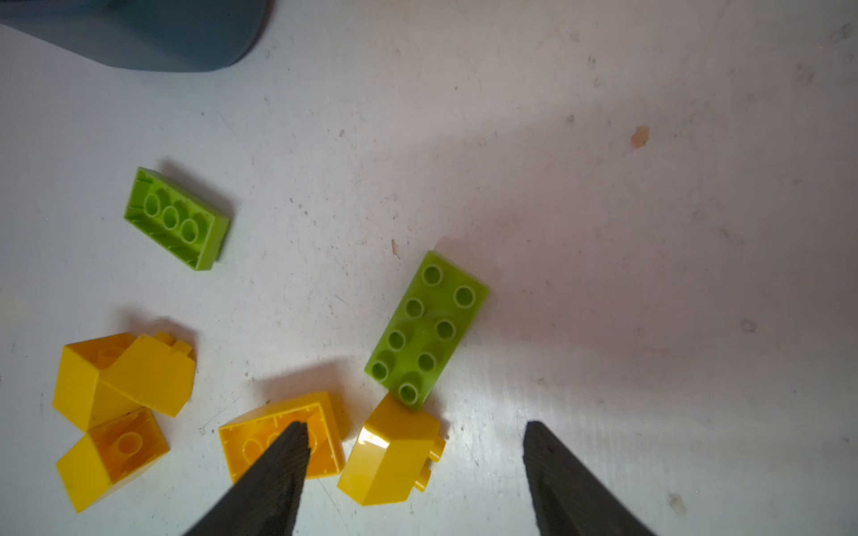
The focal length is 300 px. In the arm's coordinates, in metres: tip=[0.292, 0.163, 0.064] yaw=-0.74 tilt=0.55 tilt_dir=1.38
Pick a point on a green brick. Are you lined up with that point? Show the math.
Green brick: pixel (445, 296)
Where the gripper would land: (437, 385)
Gap right in the picture ≈ 0.005 m
Gap up in the picture ≈ 0.038 m
Picture right, in the arm's axes = (cos(yaw), sin(yaw)) = (cos(-0.74), sin(-0.74)) = (0.738, -0.674)
Picture up, in the arm's axes = (-sin(yaw), cos(yaw)) = (0.674, 0.738)
Move = gap right * picture right + gap up * picture up = 0.005 * (0.738, -0.674) + 0.038 * (0.674, 0.738) = (0.029, 0.025) m
Target = tip + move = (0.292, 0.163) + (0.029, 0.025) = (0.321, 0.188) m
Length of the move = sqrt(0.029^2 + 0.025^2) = 0.038 m
Lined up (within 0.02 m)? 0.038 >= 0.02, so no
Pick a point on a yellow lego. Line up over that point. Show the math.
Yellow lego: pixel (397, 440)
Where the gripper would land: (437, 385)
Gap right in the picture ≈ -0.011 m
Gap up in the picture ≈ -0.014 m
Picture right, in the arm's axes = (cos(yaw), sin(yaw)) = (cos(-0.74), sin(-0.74)) = (0.738, -0.674)
Picture up, in the arm's axes = (-sin(yaw), cos(yaw)) = (0.674, 0.738)
Move = gap right * picture right + gap up * picture up = -0.011 * (0.738, -0.674) + (-0.014) * (0.674, 0.738) = (-0.018, -0.003) m
Target = tip + move = (0.292, 0.163) + (-0.018, -0.003) = (0.274, 0.160) m
Length of the move = sqrt((-0.018)^2 + (-0.003)^2) = 0.018 m
Lined up before the move (within 0.02 m)? 0.018 < 0.02, so yes
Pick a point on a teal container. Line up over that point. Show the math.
Teal container: pixel (192, 36)
Where the gripper would land: (437, 385)
Gap right in the picture ≈ -0.110 m
Gap up in the picture ≈ 0.152 m
Picture right, in the arm's axes = (cos(yaw), sin(yaw)) = (cos(-0.74), sin(-0.74)) = (0.738, -0.674)
Picture up, in the arm's axes = (-sin(yaw), cos(yaw)) = (0.674, 0.738)
Move = gap right * picture right + gap up * picture up = -0.110 * (0.738, -0.674) + 0.152 * (0.674, 0.738) = (0.021, 0.186) m
Target = tip + move = (0.292, 0.163) + (0.021, 0.186) = (0.313, 0.349) m
Length of the move = sqrt(0.021^2 + 0.186^2) = 0.187 m
Lined up before the move (within 0.02 m)? 0.187 >= 0.02, so no
